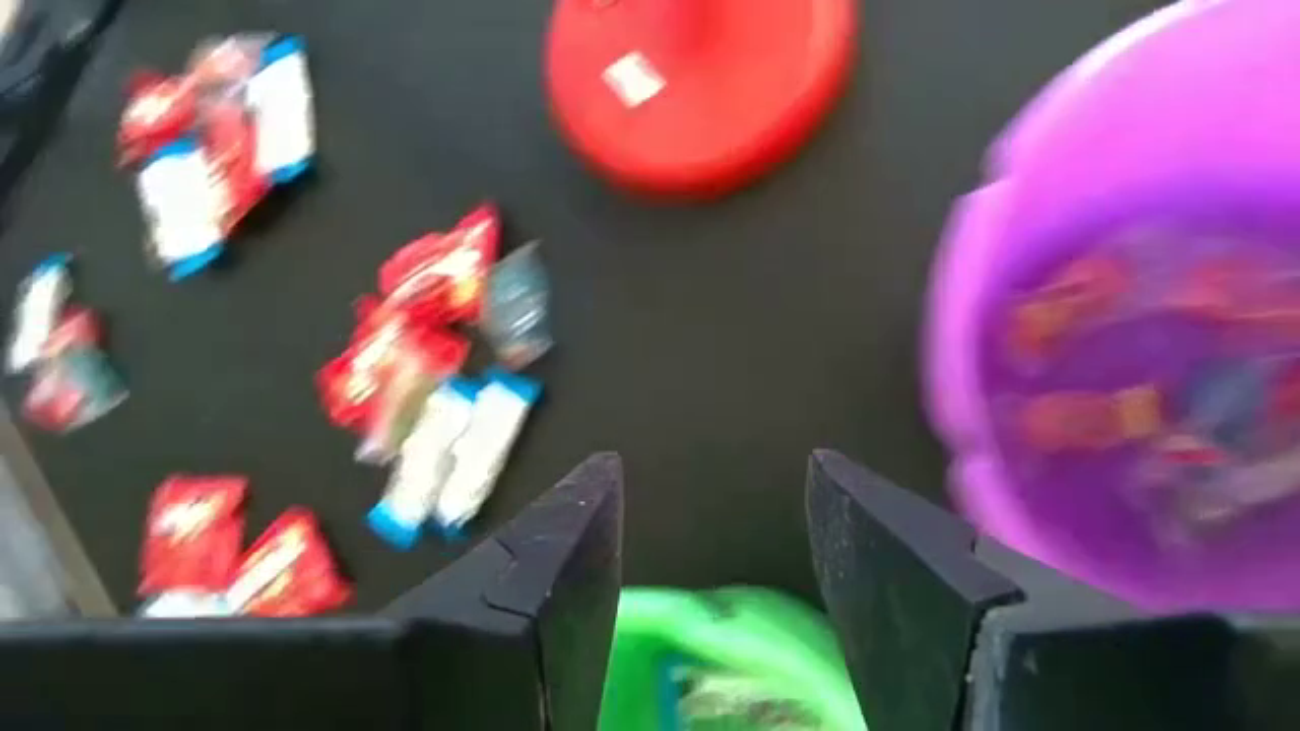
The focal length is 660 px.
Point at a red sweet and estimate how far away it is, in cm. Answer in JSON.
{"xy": [196, 524], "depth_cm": 43.5}
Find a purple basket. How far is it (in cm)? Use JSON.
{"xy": [1112, 327], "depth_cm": 25.8}
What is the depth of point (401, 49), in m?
0.40
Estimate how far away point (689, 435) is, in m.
0.33
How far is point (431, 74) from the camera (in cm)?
39.5
